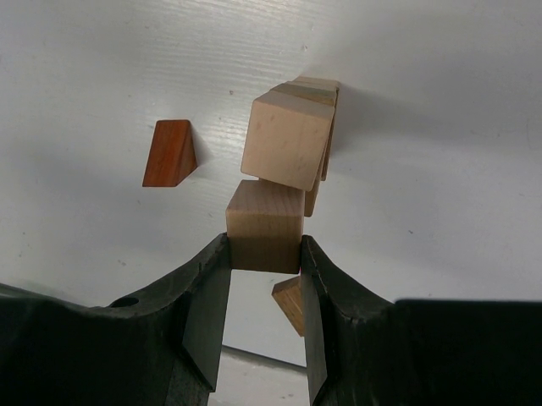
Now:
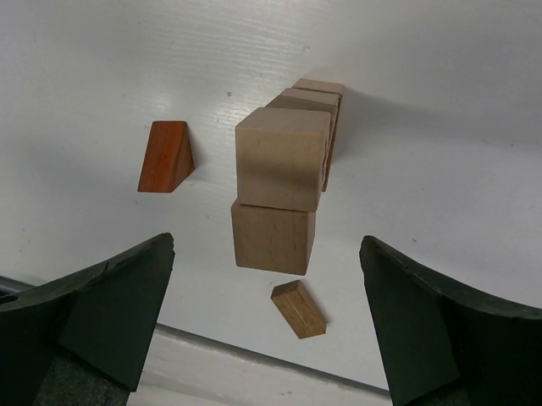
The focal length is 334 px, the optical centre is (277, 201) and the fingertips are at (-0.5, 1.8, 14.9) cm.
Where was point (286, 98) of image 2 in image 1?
[292, 86]
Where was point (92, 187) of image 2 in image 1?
[96, 187]
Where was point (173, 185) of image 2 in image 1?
[177, 179]
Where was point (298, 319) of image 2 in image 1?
[299, 315]
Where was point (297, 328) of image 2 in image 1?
[298, 325]
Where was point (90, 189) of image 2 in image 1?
[93, 190]
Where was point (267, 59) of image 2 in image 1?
[267, 59]
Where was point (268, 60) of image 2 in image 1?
[268, 59]
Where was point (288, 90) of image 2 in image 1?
[290, 82]
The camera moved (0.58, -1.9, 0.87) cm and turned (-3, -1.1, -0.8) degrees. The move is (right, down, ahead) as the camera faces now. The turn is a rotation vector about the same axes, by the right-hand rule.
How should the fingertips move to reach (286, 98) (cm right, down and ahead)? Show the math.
Same point in image 1: (292, 86)
Lens distortion: small
Without the rotation = (292, 86) rotated by (3, 1.1, 0.8) degrees = (301, 66)
Parallax in y = 66 − 98 = -32 px
Pixels from centre = 66 − 201 = -135 px
Depth = (focal length × move down − pixels from centre × move ahead) / parallax = (334 × (-1.9) − (-135) × 0.87) / (-32) = (-634.6 − (-117.45)) / (-32) = -517.15 / (-32) = 16.2 cm
Right of the camera = (x − centre x) × depth / focal length = (286 − 277) × 16.2 / 334 = 0.4 cm
Down from the camera = (y − centre y) × depth / focal length = (98 − 201) × 16.2 / 334 = -5.0 cm
From the fingertips = (right, down, depth) − fingertips = (0.4, -5.0, 16.2) − (-0.5, 1.8, 14.9) = (0.9, -6.8, 1.3) cm
Between the fingers? no
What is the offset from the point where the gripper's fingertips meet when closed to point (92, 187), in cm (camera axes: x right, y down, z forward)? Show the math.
Same point in image 1: (96, 187)
Lens distortion: small
Without the rotation = (96, 187) rotated by (3, 1.1, 0.8) degrees = (104, 167)
Parallax in y = 167 − 187 = -20 px
Pixels from centre = 167 − 201 = -34 px
Depth = (focal length × move down − pixels from centre × move ahead) / parallax = (334 × (-1.9) − (-34) × 0.87) / (-20) = (-634.6 − (-29.58)) / (-20) = -605.02 / (-20) = 30.3 cm
Right of the camera ≈ -17.0 cm
Down from the camera ≈ -1.3 cm
From the fingertips = (right, down, depth) − fingertips = (-17.0, -1.3, 30.3) − (-0.5, 1.8, 14.9) = (-16.5, -3.1, 15.4) cm
Between the fingers? no
